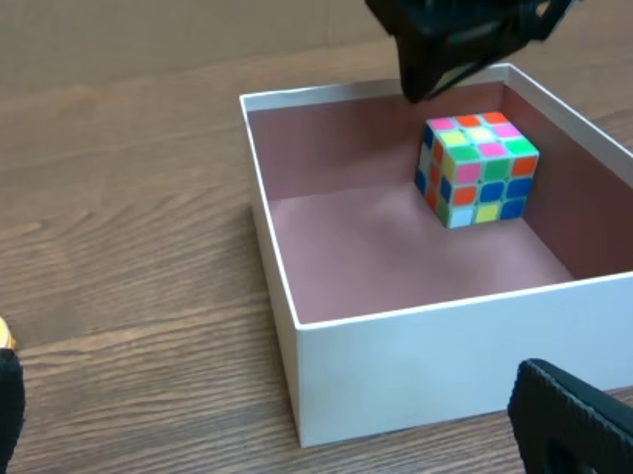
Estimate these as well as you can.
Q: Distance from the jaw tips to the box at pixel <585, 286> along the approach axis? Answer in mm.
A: Looks like 84 mm.
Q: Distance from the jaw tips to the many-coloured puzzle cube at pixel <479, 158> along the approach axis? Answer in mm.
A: Looks like 224 mm.
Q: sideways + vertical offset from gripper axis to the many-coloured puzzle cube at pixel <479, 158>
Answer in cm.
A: Move the gripper 13.3 cm right and 4.4 cm down.
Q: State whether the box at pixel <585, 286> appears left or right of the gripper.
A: Confirmed: right.
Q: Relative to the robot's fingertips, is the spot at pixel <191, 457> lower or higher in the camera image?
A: The spot at pixel <191, 457> is lower in the camera image.
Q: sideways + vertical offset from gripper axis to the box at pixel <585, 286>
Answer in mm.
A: The alignment correction needed for the box at pixel <585, 286> in the gripper frame is 120 mm right and 41 mm down.
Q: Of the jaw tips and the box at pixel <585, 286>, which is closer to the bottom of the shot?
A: The jaw tips are closer to the bottom edge than the box at pixel <585, 286>.
